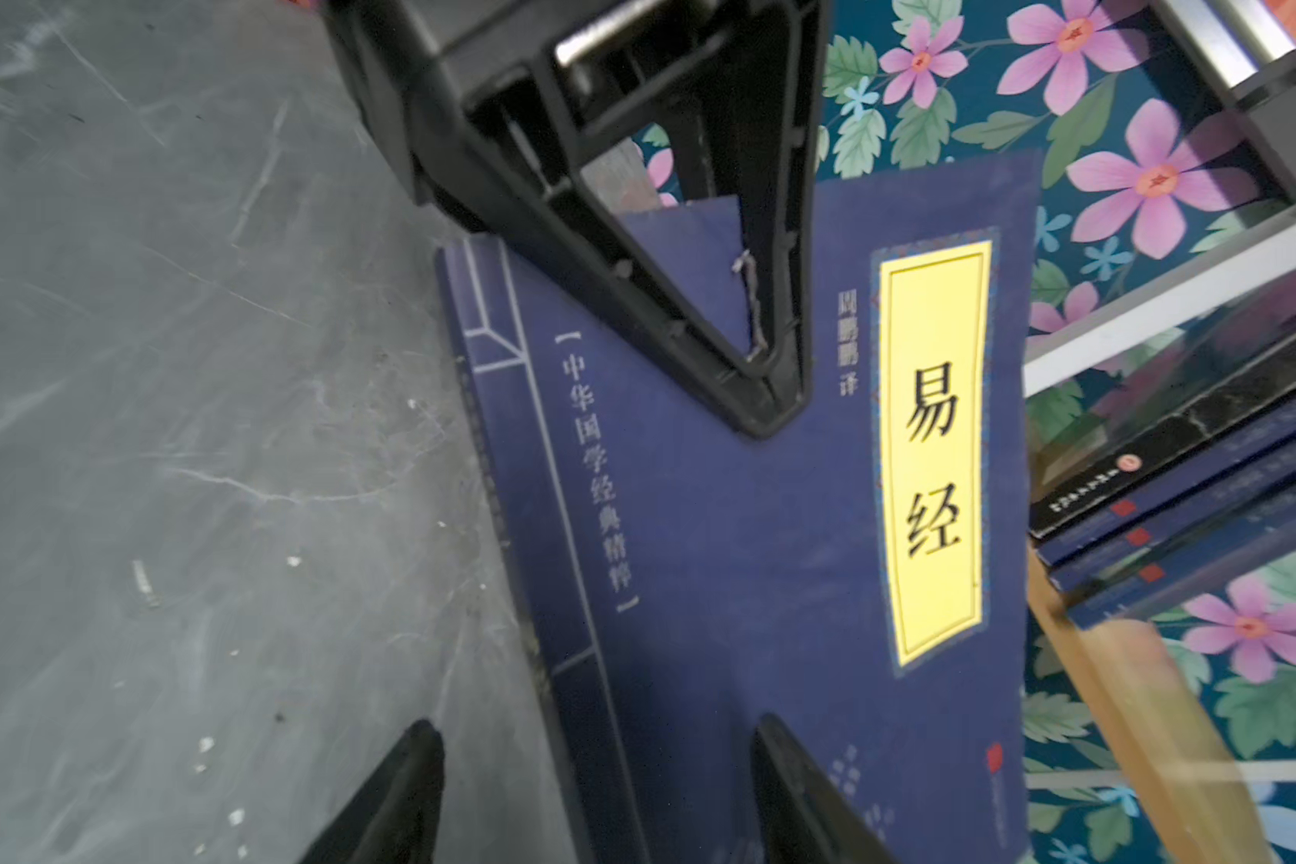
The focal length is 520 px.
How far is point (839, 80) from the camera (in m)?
0.52
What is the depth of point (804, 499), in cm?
11.9
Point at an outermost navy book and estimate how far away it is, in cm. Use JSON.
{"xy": [796, 575], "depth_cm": 12.0}
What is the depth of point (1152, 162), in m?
0.39
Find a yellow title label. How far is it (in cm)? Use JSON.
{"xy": [934, 286], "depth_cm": 11.8}
